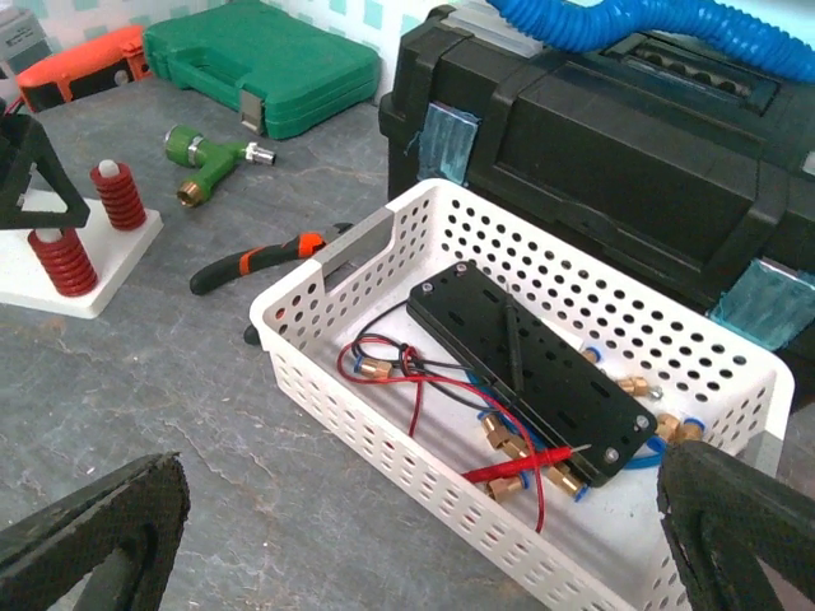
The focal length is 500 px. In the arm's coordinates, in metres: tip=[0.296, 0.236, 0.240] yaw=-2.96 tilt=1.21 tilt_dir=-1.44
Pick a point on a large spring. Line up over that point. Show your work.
Large spring: pixel (64, 257)
Going straight down, the gripper lands: below the image
Error right in the image: about -0.228 m
Error up in the image: about 0.217 m
Image right, in the arm's axes = (cos(yaw), sin(yaw)) = (cos(-2.96), sin(-2.96)) = (-0.984, -0.181)
Image up, in the arm's axes = (-sin(yaw), cos(yaw)) = (0.181, -0.984)
Move = error right * image right + error up * image up = -0.228 * (-0.984, -0.181) + 0.217 * (0.181, -0.984) = (0.264, -0.172) m
Target = tip + move = (0.296, 0.236) + (0.264, -0.172) = (0.560, 0.064) m
Distance to move = sqrt(0.264^2 + (-0.172)^2) = 0.315 m
Lined up before moving (within 0.02 m)? 0.315 >= 0.02, so no
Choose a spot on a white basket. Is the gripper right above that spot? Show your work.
White basket: pixel (601, 556)
Going straight down, the gripper lands: below the image
Error right in the image: about 0.150 m
Error up in the image: about 0.051 m
Image right, in the arm's axes = (cos(yaw), sin(yaw)) = (cos(-2.96), sin(-2.96)) = (-0.984, -0.181)
Image up, in the arm's axes = (-sin(yaw), cos(yaw)) = (0.181, -0.984)
Move = error right * image right + error up * image up = 0.150 * (-0.984, -0.181) + 0.051 * (0.181, -0.984) = (-0.138, -0.077) m
Target = tip + move = (0.296, 0.236) + (-0.138, -0.077) = (0.158, 0.159) m
Distance to move = sqrt((-0.138)^2 + (-0.077)^2) = 0.158 m
Lined up (within 0.02 m)? 0.158 >= 0.02, so no
